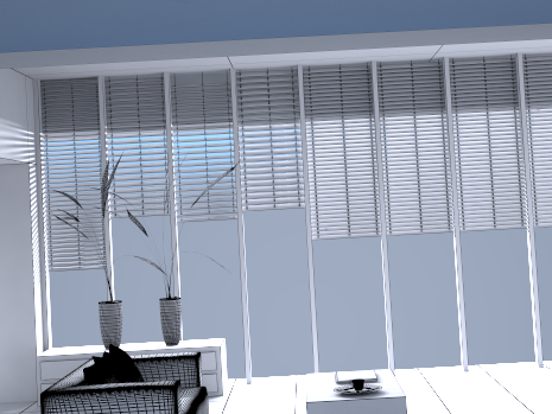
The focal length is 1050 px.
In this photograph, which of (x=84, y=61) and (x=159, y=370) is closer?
(x=84, y=61)

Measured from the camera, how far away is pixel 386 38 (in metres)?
3.73

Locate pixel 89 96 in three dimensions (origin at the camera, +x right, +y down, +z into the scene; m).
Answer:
(-1.84, -1.09, 10.35)

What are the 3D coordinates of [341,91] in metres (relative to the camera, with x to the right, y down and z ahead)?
(0.65, -1.14, 10.27)

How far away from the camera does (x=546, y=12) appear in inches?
155

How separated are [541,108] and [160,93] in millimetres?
3758

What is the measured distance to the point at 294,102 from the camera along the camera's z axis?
1027 cm

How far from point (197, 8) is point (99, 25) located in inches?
15.0

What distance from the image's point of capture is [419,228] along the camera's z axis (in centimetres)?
1023

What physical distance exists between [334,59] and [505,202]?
7.18 ft

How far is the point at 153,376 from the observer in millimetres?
8264

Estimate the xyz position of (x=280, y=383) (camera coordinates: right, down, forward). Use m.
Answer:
(0.05, 1.68, 10.05)

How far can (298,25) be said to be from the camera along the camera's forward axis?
396cm

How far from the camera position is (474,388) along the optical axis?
30.0 ft

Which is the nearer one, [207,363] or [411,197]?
[207,363]

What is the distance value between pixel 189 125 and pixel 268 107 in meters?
0.86

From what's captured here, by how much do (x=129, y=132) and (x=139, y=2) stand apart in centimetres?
715

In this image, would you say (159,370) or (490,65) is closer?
(159,370)

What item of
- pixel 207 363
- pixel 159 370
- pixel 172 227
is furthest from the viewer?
pixel 172 227

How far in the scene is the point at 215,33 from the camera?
397cm

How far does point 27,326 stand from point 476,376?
13.8ft

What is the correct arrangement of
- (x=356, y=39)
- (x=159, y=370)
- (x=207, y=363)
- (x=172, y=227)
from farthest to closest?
(x=172, y=227) → (x=207, y=363) → (x=159, y=370) → (x=356, y=39)

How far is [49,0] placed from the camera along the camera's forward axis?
398cm
